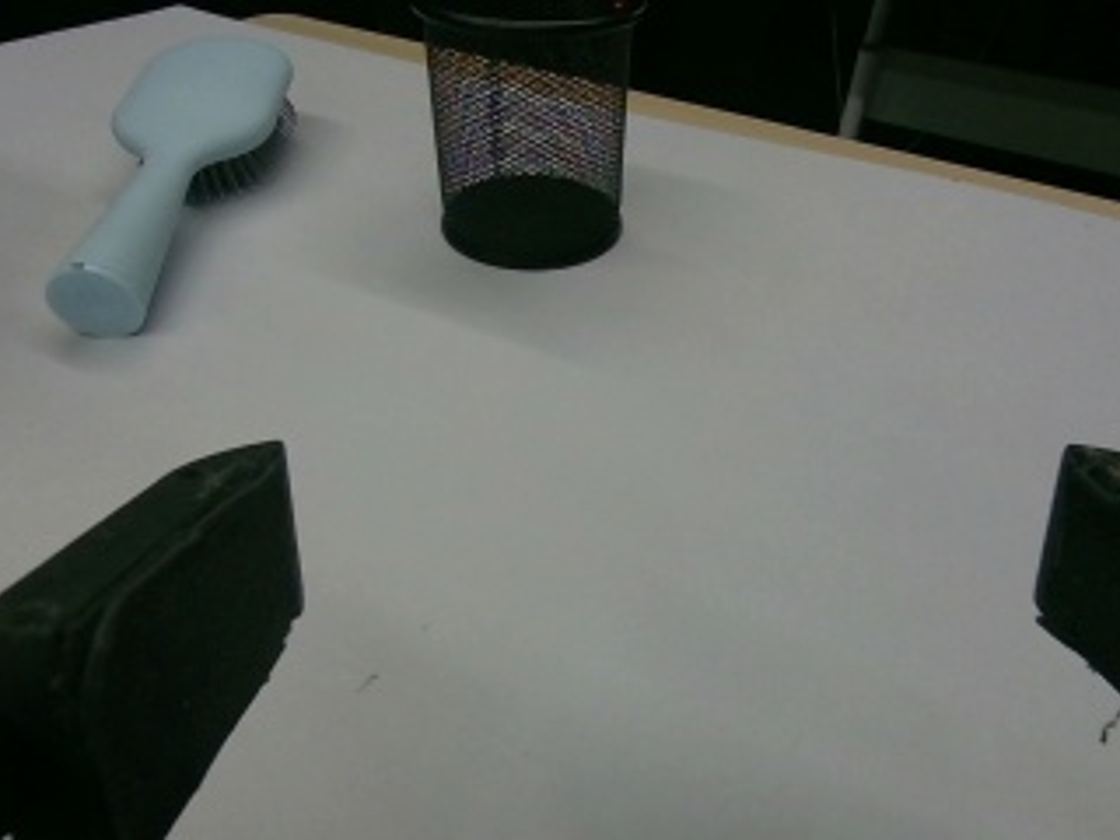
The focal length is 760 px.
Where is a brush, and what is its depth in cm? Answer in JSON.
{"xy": [204, 113], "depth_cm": 34.5}
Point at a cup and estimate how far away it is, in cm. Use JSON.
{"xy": [530, 57], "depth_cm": 26.7}
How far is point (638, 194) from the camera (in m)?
0.385
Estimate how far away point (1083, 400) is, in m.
0.273
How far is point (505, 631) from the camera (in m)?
0.192
